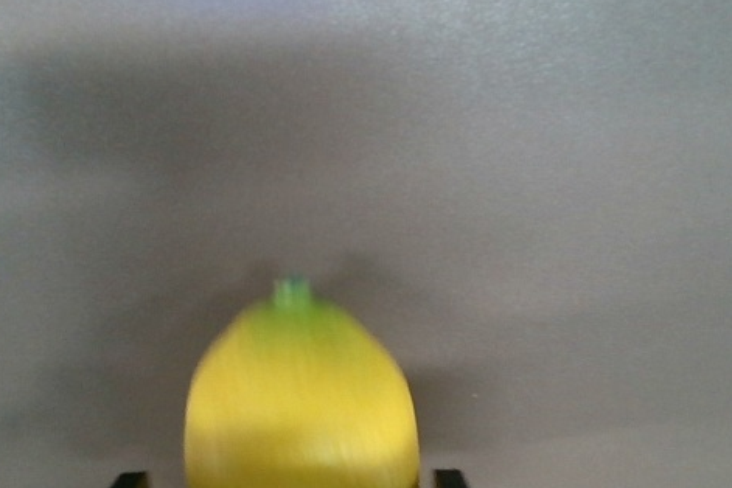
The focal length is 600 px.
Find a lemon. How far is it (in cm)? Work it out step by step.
Location: (302, 457)
Opposite edges: (185, 471), (416, 442)
Apparent size = sqrt((416 - 185)**2 + (471 - 442)**2) = 233 px
Real size ~ 5.3 cm
Distance = focal length * real size / apparent size = 600 * 5.3 / 233 = 13.6 cm
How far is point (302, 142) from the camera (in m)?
0.157
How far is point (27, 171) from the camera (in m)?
0.159
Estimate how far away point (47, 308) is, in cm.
17.3
